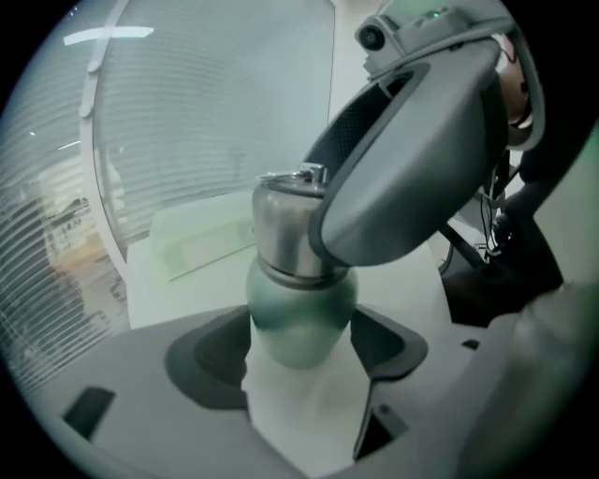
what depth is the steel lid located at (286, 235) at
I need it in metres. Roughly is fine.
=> Maybe 0.05 metres.
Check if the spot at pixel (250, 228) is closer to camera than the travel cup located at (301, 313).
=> no
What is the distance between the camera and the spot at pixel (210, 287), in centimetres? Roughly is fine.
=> Roughly 16 centimetres from the viewpoint.
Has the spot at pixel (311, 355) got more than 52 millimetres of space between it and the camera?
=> yes
